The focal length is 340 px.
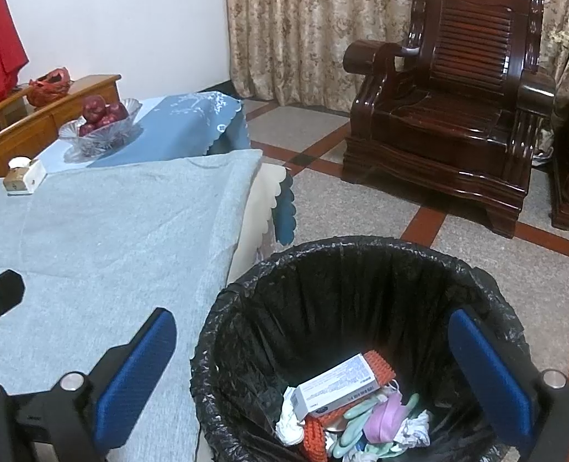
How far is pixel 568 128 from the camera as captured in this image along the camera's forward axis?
1.278m

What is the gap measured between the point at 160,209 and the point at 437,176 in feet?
3.480

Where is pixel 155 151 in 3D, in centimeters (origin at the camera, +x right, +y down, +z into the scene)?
(-33.1, -19.6, 80.2)

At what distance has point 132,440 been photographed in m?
0.268

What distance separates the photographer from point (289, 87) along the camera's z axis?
7.919ft

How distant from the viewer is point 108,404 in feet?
0.220

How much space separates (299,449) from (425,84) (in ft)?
5.667

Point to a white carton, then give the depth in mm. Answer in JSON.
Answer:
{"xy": [340, 388], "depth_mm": 430}

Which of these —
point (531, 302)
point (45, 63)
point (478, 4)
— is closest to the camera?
point (531, 302)

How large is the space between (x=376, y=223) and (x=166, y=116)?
0.868 meters

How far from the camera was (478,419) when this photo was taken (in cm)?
28.9

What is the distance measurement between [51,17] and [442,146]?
2168mm

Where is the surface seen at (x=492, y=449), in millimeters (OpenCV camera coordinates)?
(172, 193, 205)

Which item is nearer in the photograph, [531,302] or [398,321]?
[398,321]

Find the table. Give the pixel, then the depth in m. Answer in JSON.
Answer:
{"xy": [102, 256], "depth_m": 0.493}

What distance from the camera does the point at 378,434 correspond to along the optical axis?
39.8cm

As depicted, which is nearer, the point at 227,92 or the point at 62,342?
the point at 62,342

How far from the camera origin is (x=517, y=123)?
3.194ft

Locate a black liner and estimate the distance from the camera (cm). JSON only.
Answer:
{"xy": [356, 278], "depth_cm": 44.3}

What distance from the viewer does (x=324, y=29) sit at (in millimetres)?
2005
